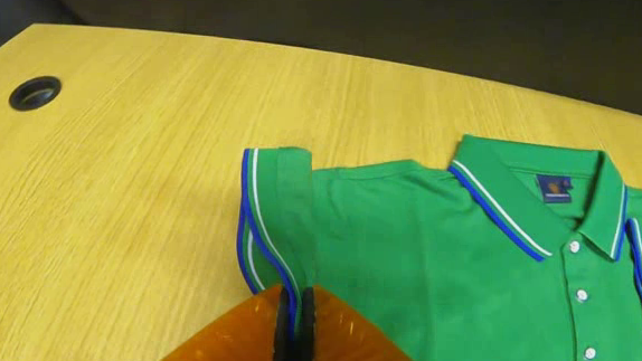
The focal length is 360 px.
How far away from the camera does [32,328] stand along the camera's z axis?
149 mm

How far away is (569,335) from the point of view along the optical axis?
0.159 metres

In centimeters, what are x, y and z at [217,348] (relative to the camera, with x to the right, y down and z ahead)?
(-2.9, 5.7, 9.2)

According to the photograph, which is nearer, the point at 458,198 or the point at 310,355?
the point at 310,355

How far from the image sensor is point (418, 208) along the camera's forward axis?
0.736 ft

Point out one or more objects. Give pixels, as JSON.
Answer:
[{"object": "light wood-grain tabletop", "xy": [66, 224]}]

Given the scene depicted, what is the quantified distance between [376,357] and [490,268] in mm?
132

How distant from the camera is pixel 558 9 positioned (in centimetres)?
23.6

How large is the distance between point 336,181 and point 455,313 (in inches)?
4.78

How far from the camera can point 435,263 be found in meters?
0.197

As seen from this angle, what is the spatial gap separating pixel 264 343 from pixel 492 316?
14.0 cm

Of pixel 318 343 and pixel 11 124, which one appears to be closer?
pixel 318 343

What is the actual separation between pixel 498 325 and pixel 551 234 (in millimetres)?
82

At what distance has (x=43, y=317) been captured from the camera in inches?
6.13

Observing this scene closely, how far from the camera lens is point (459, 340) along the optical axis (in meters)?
0.165

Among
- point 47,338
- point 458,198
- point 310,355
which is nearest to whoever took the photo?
point 310,355

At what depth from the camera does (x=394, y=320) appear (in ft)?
0.573

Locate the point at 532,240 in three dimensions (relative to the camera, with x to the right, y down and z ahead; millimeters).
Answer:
(137, 48, 203)
